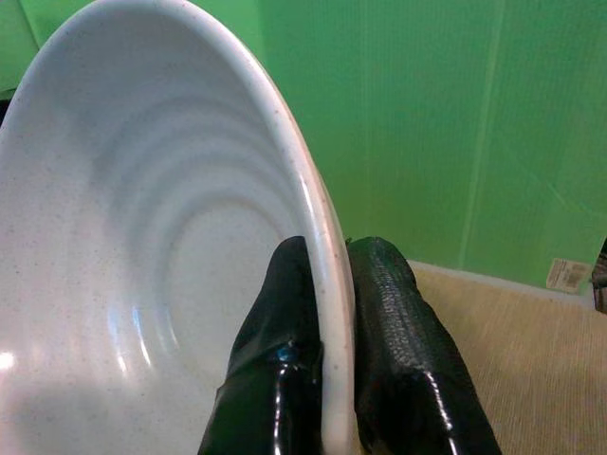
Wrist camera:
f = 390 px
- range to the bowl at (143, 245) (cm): 15.0
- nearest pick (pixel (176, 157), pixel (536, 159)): pixel (176, 157)
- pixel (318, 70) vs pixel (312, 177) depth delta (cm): 26.2
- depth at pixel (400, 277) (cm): 7.1
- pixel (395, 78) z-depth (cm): 29.8
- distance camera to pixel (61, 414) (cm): 14.3
